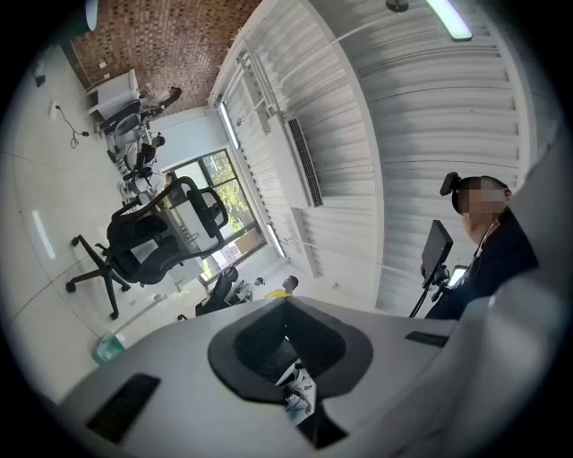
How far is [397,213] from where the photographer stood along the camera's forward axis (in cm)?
227.1

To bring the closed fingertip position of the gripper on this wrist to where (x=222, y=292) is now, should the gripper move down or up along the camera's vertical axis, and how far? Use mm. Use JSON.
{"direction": "down", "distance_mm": 1111}

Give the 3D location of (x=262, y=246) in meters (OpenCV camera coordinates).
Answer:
(-1.471, 1.056, 7.541)

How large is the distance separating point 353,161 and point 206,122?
6.02m

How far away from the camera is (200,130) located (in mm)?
4237

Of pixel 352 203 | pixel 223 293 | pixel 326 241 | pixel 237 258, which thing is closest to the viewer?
pixel 223 293

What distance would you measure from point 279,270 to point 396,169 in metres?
6.77

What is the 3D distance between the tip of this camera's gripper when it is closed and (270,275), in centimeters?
737.5

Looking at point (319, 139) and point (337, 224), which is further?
point (337, 224)

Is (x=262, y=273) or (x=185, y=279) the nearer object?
(x=185, y=279)

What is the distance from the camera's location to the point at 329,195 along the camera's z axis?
333.4 cm

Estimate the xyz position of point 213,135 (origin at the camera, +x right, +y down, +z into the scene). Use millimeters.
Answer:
(-3199, -3950, 4648)

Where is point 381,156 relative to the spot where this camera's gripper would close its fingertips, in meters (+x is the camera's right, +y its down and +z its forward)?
(1.624, -1.317, 1.814)

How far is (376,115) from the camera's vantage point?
162.2 centimetres

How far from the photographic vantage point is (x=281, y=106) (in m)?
2.75

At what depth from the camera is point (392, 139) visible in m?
1.66

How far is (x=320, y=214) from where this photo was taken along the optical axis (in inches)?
155.79

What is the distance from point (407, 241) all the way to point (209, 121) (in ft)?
26.03

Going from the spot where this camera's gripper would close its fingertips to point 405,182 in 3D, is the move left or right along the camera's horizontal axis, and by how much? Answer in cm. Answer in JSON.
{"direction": "right", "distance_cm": 205.6}

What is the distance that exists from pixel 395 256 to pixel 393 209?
1235mm

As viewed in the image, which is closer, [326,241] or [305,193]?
[305,193]

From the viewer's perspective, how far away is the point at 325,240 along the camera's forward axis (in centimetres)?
444.5

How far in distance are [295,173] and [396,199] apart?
2.25m

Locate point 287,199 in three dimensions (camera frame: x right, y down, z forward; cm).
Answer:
(-2.4, -85.1, 389.8)

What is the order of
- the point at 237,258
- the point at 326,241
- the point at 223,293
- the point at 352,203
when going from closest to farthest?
the point at 223,293 < the point at 352,203 < the point at 326,241 < the point at 237,258

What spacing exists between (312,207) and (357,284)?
3.36 meters

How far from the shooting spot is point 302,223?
190.58 inches
